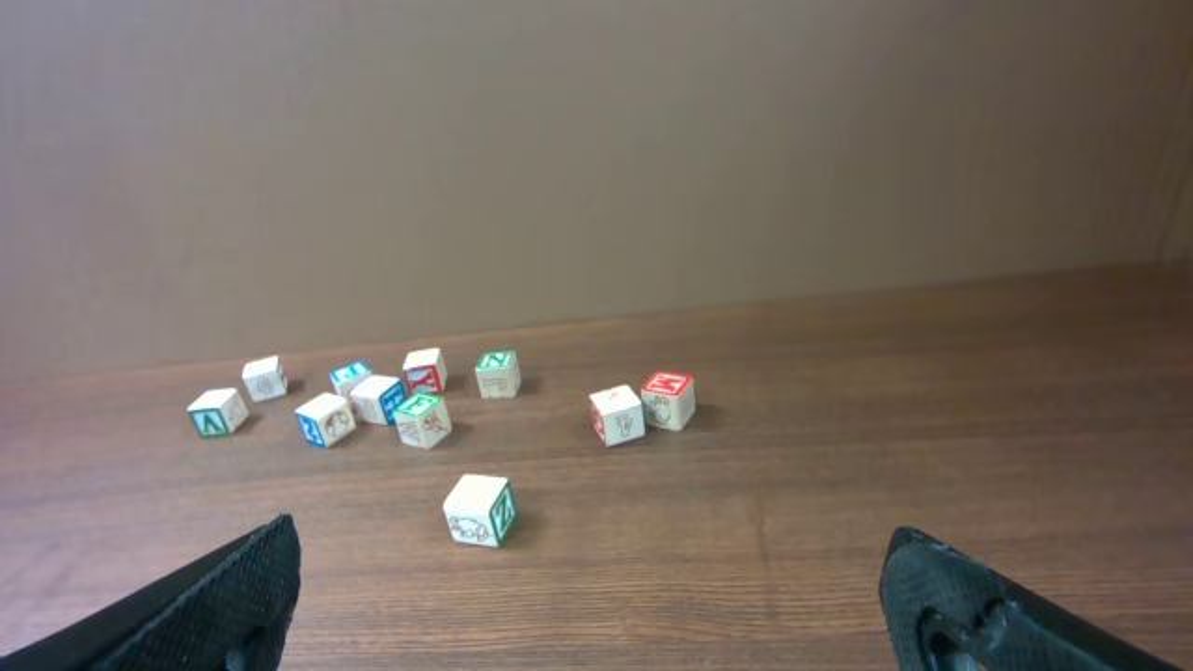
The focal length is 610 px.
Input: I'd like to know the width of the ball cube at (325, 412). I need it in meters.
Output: That'd be about 0.039 meters.
